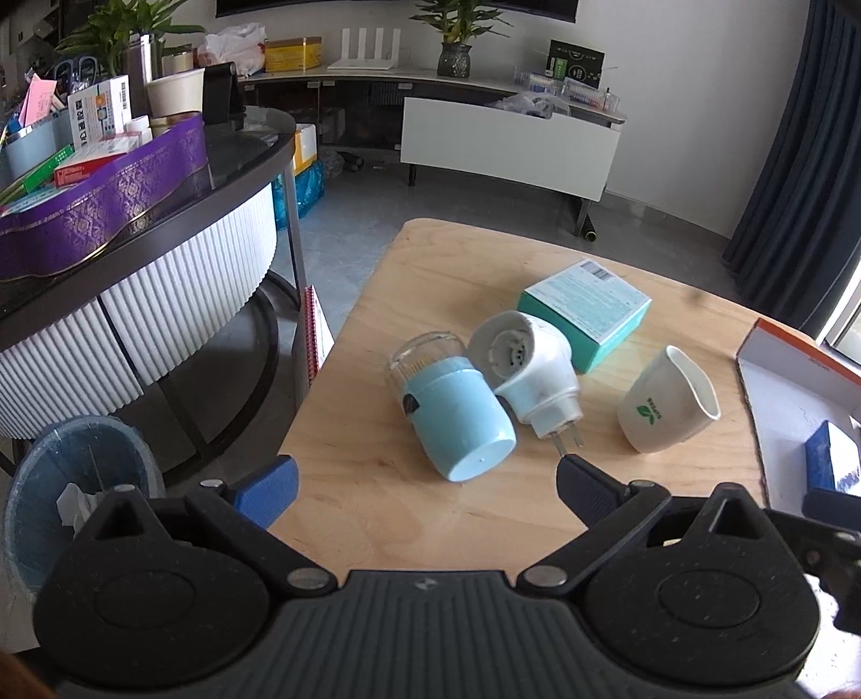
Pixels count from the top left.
| direct distance the light blue cylinder seen at [464, 430]–the white plug seen at [521, 355] | 0.054 metres |
| closest between the teal box and the light blue cylinder seen at [464, 430] | the light blue cylinder |
| the light blue cylinder seen at [464, 430] width (real) | 0.042 metres |
| length of the white plug | 0.075 metres |
| distance the teal box seen at [596, 309] to the plant seen at [452, 22] | 1.194 metres |
| the plant seen at [452, 22] observed depth | 0.891 metres |
| object length the light blue cylinder seen at [464, 430] | 0.061 metres |
